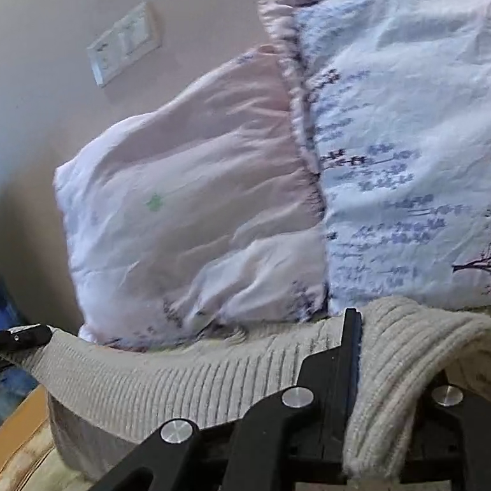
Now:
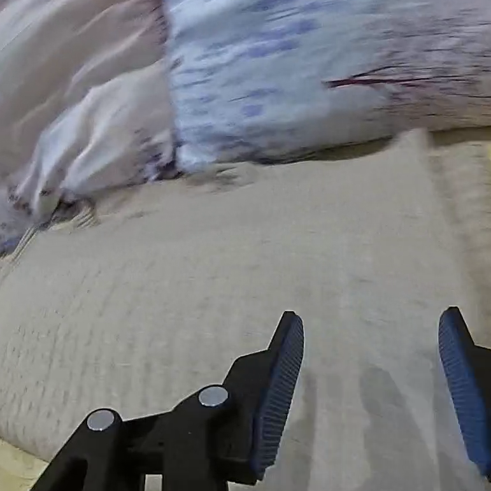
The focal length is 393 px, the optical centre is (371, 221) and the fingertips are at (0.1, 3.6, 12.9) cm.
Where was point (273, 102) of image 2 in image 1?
[411, 278]
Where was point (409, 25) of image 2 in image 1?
out of view
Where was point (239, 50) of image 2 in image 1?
[385, 236]
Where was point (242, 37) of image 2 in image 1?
[388, 225]
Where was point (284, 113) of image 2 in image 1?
[419, 286]
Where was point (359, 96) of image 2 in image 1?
[475, 277]
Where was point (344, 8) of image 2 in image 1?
[465, 212]
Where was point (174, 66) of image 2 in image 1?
[329, 237]
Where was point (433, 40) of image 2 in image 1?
out of view
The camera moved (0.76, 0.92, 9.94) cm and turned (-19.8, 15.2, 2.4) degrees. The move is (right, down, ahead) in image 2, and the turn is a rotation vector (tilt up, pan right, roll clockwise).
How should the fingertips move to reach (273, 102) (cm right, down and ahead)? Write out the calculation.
Match in image 1: (411, 278)
Lens distortion: too large to triangulate
Depth: about 25.6 cm
Right of the camera: about -6.8 cm
Down from the camera: about -8.2 cm
From the fingertips = (right, down, depth) - fingertips = (-6.8, -8.2, 25.6) - (0.1, 3.6, 12.9) = (-6.9, -11.8, 12.7) cm
Is that point where the fingertips would close? no
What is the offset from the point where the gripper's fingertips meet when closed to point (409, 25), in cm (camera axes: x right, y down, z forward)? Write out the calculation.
Match in image 1: out of view, so can't triangulate
Depth: about 21.9 cm
Right of the camera: about 2.3 cm
Down from the camera: about -12.0 cm
From the fingertips = (right, down, depth) - fingertips = (2.3, -12.0, 21.9) - (0.1, 3.6, 12.9) = (2.2, -15.6, 9.0) cm
Is that point where the fingertips would close? no
